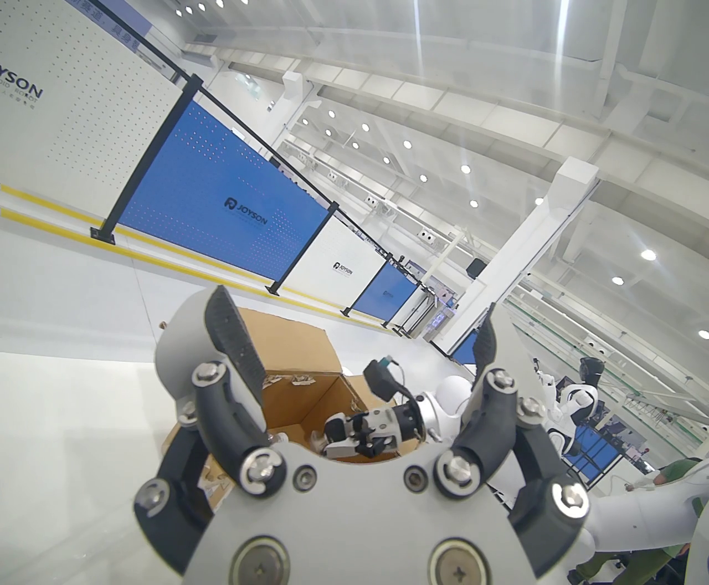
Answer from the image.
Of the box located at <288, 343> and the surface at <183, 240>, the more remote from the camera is the surface at <183, 240>.
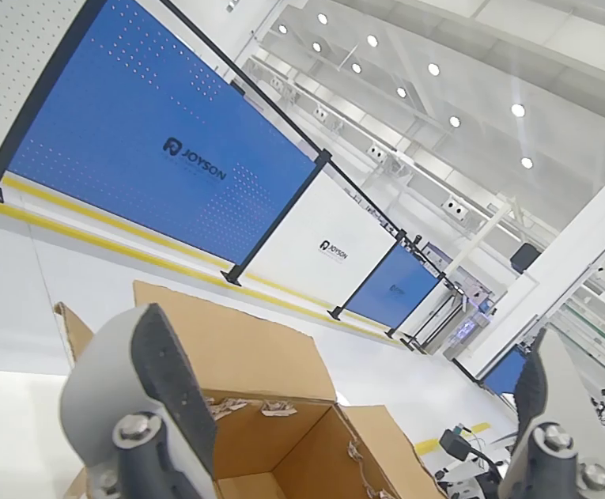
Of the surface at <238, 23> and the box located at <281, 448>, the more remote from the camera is the surface at <238, 23>.
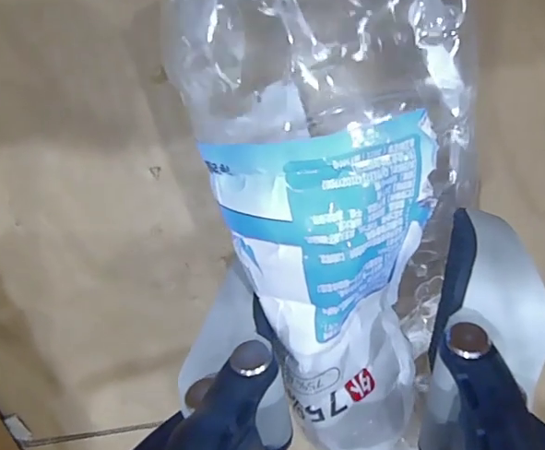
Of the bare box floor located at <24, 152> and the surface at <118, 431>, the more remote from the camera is the surface at <118, 431>.
